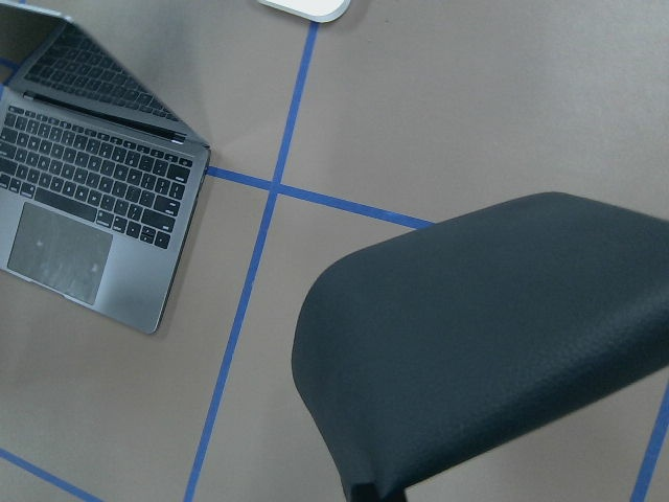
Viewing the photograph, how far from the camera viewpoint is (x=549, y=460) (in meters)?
0.423

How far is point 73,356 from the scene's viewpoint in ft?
1.839

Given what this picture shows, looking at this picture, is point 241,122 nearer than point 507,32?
No

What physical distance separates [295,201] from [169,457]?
0.310m

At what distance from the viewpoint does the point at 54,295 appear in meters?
0.571

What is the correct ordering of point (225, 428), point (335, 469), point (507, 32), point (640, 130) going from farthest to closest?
1. point (225, 428)
2. point (335, 469)
3. point (507, 32)
4. point (640, 130)

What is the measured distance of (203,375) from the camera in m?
0.516

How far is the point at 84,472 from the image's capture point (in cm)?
55.2

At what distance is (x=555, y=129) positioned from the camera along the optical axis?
431mm

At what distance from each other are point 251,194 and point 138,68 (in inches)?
8.16

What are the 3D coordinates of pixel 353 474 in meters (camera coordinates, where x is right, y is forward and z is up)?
(0.006, 0.156, -0.073)

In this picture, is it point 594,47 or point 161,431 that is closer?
point 594,47

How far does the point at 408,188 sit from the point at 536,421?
33.4cm

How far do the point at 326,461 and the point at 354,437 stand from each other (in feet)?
1.136

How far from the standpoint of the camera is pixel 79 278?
0.554 metres

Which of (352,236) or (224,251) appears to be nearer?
(352,236)

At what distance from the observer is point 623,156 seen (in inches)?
16.34

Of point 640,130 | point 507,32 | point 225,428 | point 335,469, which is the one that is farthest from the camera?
point 225,428

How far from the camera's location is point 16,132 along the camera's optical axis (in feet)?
1.943

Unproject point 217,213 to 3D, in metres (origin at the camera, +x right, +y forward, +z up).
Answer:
(-0.125, 0.518, 0.038)

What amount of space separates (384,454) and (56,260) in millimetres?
541

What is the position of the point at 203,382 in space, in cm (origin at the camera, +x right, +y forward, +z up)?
(-14.1, 51.6, -14.2)

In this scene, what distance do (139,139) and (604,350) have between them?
51.7 centimetres
